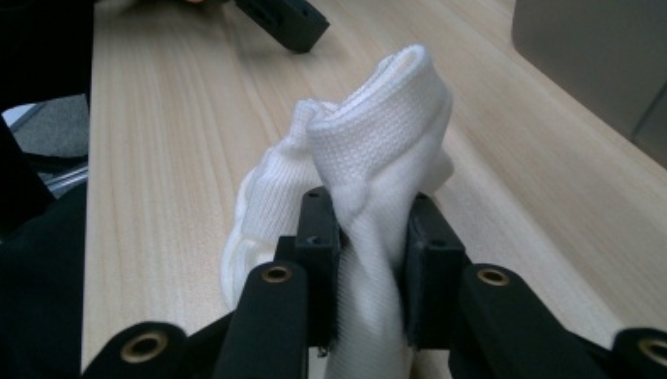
Please compute the straight-line distance between the white sock near x=367, y=155 and the point at x=231, y=350.
2.1 inches
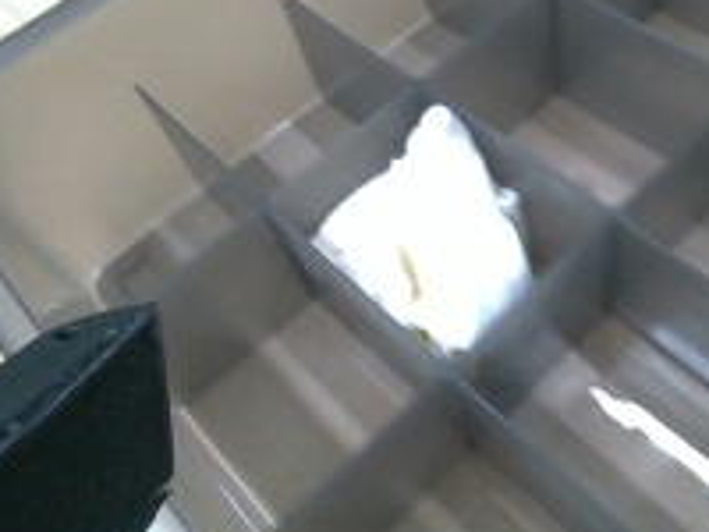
Please compute the straight-line distance between the point at x=182, y=1 and the box wall near x=30, y=129.
2.4 inches
